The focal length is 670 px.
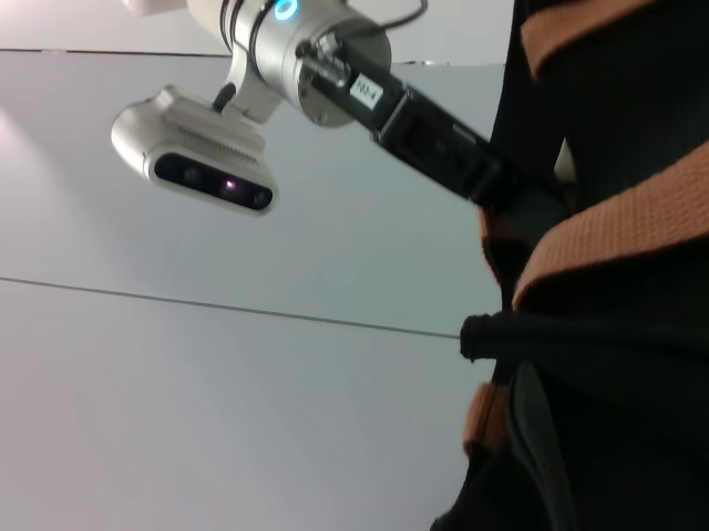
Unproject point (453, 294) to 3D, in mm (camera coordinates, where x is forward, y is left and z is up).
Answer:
(662, -105, -26)

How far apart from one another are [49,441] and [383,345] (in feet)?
1.063

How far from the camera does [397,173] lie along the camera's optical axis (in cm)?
75.0

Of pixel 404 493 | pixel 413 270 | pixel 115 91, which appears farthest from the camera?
pixel 115 91

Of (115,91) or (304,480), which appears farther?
(115,91)

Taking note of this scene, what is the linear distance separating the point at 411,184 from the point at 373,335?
0.614 feet

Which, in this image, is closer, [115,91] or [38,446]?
[38,446]

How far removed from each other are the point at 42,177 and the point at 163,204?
0.547 ft

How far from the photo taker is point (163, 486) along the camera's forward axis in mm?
598

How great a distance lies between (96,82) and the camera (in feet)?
2.943

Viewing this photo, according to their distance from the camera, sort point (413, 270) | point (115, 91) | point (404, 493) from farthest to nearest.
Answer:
point (115, 91) > point (413, 270) > point (404, 493)

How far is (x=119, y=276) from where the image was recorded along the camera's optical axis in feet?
2.388

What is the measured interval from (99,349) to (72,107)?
0.363 meters

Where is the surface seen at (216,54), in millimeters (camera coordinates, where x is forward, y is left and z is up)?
(891, 171, 281)

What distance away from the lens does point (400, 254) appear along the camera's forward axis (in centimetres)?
69.4

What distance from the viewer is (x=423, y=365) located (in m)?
0.628

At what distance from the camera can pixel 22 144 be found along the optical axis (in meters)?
0.854

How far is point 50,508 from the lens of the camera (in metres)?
0.599

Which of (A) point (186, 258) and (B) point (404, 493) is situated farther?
(A) point (186, 258)

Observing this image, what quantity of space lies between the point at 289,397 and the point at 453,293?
0.617ft

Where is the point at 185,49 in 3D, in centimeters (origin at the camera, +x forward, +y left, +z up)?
(89.5, 21.2, 28.9)

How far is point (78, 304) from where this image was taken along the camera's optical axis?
2.344 ft

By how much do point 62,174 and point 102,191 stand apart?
6.5cm
